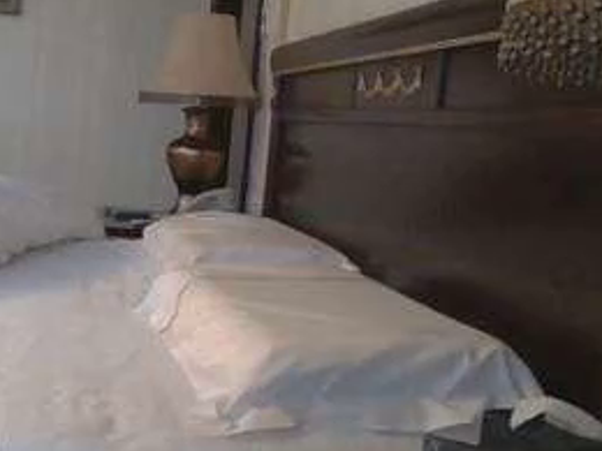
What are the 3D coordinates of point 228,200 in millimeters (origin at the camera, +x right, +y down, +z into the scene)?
(-249, -85, 3057)

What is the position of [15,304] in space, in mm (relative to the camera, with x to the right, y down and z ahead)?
(-544, 150, 1676)

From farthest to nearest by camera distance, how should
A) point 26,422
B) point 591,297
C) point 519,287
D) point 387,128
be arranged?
1. point 387,128
2. point 519,287
3. point 591,297
4. point 26,422

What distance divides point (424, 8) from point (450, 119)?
25.5cm

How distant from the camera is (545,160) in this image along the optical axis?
135.0 centimetres

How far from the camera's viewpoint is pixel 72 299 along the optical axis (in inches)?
70.02

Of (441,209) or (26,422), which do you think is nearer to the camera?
(26,422)

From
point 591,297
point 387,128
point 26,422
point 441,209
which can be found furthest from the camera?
point 387,128

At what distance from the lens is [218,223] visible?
2421 mm

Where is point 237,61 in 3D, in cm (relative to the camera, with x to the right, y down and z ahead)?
(-23.0, -58.2, 323.0)

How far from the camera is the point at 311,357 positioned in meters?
1.133

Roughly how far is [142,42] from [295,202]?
2156 millimetres

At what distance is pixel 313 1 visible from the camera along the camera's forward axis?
2.736 meters

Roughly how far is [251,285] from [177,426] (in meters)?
0.465

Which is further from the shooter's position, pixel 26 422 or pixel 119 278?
pixel 119 278

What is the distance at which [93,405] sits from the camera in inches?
43.86

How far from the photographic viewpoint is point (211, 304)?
139.5 centimetres

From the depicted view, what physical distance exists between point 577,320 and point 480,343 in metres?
0.133

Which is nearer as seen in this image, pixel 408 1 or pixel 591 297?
pixel 591 297

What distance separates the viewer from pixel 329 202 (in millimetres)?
2319

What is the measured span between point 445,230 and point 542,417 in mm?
814

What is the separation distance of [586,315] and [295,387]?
398 millimetres

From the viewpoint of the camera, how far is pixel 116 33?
443.5 centimetres
